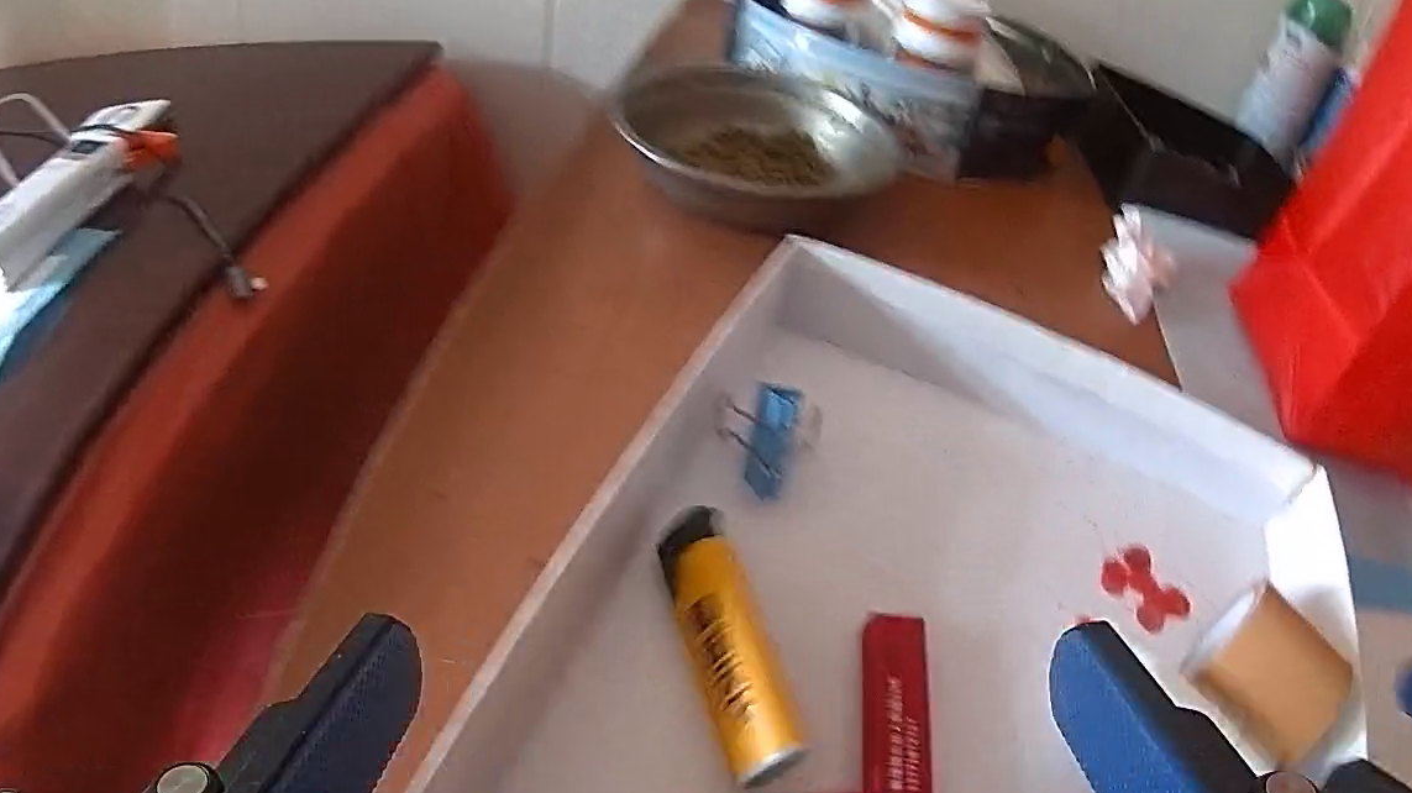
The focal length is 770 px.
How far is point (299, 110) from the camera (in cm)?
53.7
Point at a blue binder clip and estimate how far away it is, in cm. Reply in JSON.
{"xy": [772, 437], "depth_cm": 24.2}
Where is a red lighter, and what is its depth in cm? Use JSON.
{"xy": [896, 746], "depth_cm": 18.7}
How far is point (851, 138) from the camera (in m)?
0.397
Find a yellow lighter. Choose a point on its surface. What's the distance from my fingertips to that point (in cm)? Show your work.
Where the fingertips would meet: at (734, 622), depth ~ 13.1 cm
Yellow lighter: at (733, 654), depth ~ 19.0 cm
Forward = object depth - fingertip depth = 19.0 - 13.1 = 5.9 cm
Right of the fingertips ~ 0.0 cm
Down from the fingertips ~ 2.5 cm
Straight-line distance = sqrt(forward**2 + right**2 + down**2) = sqrt(5.9**2 + 0.0**2 + 2.5**2) = 6.4 cm
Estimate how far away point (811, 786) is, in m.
0.188
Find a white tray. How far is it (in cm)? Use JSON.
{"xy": [572, 567], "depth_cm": 18.3}
